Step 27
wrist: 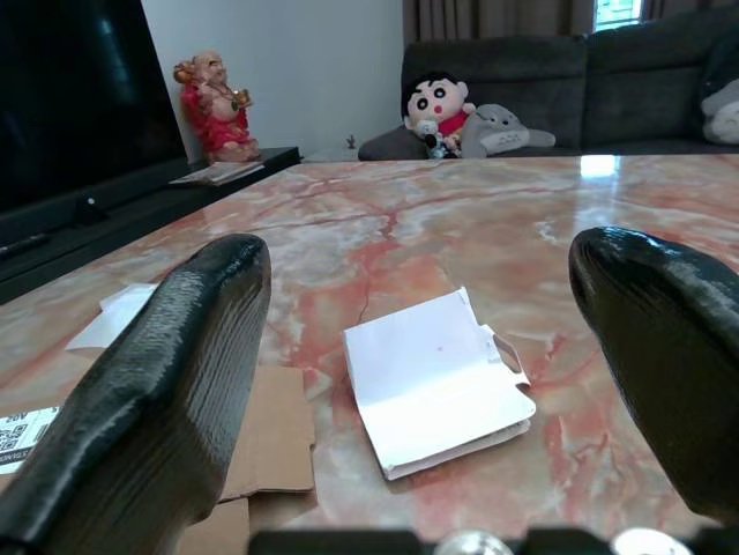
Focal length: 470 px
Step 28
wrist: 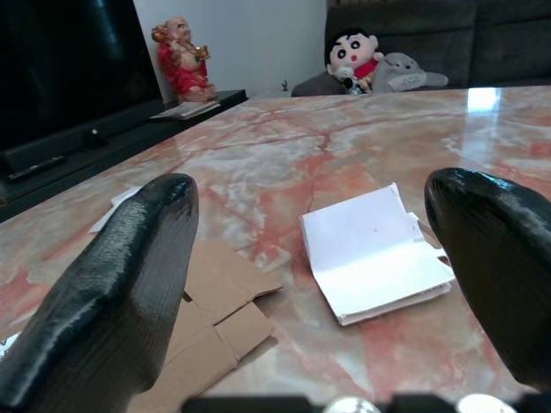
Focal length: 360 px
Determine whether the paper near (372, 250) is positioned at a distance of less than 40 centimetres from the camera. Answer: yes
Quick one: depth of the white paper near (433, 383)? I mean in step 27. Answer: Maybe 28 centimetres.
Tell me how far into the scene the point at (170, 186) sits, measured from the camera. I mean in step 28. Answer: Around 8 centimetres.
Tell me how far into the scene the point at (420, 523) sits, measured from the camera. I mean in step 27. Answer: 21 centimetres, roughly.
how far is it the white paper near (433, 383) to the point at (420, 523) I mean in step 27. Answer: Just about 8 centimetres.
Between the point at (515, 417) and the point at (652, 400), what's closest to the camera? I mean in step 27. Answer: The point at (652, 400), I think.
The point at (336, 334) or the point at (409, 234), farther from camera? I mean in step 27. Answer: The point at (409, 234) is farther.
